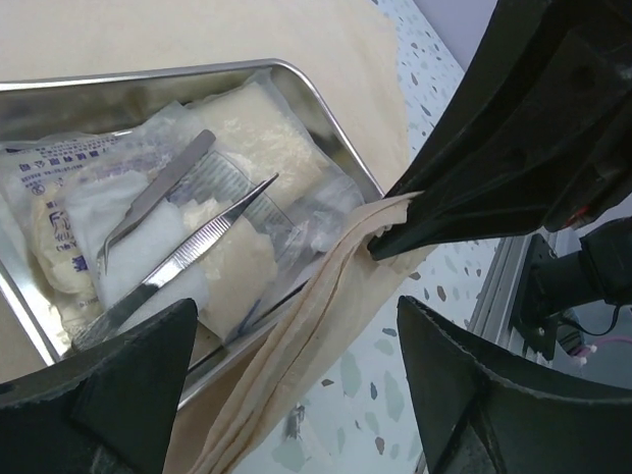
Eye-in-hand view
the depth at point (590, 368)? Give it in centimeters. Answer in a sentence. The image puts point (590, 368) at a depth of 51.9 centimetres.
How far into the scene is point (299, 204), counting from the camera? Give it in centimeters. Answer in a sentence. In camera coordinates, point (299, 204) has a depth of 27.3 centimetres.
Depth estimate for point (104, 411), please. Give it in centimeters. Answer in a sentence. The estimated depth of point (104, 411) from the camera is 8.1 centimetres.
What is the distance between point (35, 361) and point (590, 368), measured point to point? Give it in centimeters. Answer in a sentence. The Euclidean distance from point (35, 361) to point (590, 368) measures 61.0 centimetres.
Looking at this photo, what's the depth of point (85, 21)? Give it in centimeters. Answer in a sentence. The image puts point (85, 21) at a depth of 26.0 centimetres.
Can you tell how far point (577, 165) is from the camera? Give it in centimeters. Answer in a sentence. The scene depth at point (577, 165) is 14.1 centimetres.
